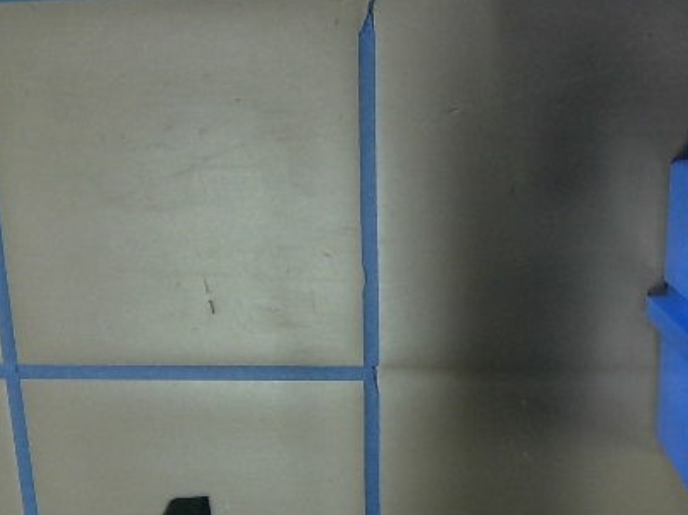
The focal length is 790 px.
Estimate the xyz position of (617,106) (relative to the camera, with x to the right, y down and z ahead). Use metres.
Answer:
(0.157, -0.087, 0.446)

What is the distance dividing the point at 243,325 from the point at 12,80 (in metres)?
0.204

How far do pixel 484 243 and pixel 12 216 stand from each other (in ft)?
0.973

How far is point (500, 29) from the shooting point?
0.444 meters

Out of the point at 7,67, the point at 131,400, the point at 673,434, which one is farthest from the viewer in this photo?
the point at 131,400

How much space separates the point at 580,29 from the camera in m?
0.439

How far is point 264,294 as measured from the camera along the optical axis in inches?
19.56

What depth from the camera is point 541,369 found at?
48.6cm

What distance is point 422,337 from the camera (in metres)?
0.490

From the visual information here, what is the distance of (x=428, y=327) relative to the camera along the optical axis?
19.23 inches

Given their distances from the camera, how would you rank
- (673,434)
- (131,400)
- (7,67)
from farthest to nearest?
(131,400)
(7,67)
(673,434)

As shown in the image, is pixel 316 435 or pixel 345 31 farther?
pixel 316 435

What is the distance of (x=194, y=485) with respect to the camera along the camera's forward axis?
533mm

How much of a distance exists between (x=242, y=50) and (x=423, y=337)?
205mm

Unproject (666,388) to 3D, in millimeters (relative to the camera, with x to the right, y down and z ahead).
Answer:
(193, 78, 462)

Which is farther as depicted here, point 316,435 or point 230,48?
point 316,435

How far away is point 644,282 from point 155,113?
1.024ft

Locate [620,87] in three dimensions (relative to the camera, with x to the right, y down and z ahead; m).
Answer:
(0.158, -0.097, 0.443)

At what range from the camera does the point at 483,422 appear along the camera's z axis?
0.498m

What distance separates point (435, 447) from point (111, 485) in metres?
0.223

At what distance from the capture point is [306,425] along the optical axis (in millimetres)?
513

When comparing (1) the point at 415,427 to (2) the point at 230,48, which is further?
(1) the point at 415,427

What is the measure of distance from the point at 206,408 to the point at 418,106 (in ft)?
0.782
